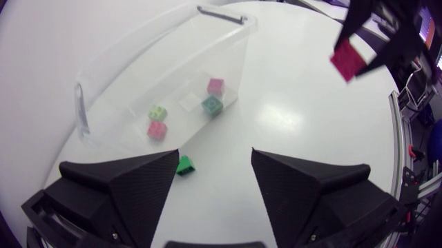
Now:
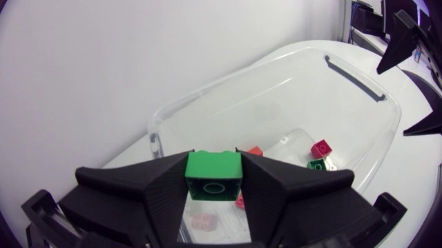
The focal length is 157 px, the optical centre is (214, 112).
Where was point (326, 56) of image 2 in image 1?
[198, 6]
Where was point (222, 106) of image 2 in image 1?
[118, 58]
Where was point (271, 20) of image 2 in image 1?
out of view
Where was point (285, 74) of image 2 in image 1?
[164, 28]
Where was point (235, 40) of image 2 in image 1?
[149, 17]
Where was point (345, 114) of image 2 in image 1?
[226, 47]
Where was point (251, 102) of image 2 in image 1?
[139, 53]
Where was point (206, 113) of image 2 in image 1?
[109, 65]
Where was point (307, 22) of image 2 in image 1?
out of view
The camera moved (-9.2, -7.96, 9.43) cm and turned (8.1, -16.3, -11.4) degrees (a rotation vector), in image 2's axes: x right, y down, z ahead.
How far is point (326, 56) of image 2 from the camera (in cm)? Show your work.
Same point in image 1: (198, 6)
Lens distortion: too large to triangulate
Depth by eye ≈ 19.1 cm
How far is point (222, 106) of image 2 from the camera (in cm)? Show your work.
Same point in image 1: (118, 58)
Lens distortion: too large to triangulate
Depth by eye ≈ 19.3 cm
